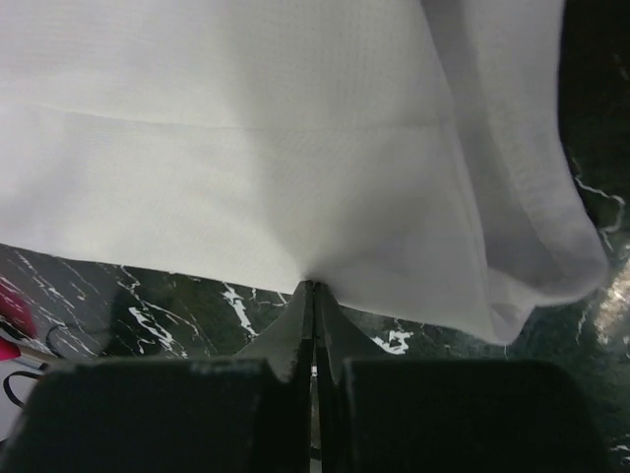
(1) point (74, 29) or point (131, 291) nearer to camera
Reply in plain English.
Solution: It's point (74, 29).
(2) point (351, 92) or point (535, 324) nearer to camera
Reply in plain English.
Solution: It's point (351, 92).
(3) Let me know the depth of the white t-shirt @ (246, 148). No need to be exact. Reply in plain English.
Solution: It's about 0.12 metres away.
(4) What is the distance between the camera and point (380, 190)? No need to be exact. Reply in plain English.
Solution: Around 0.11 metres.
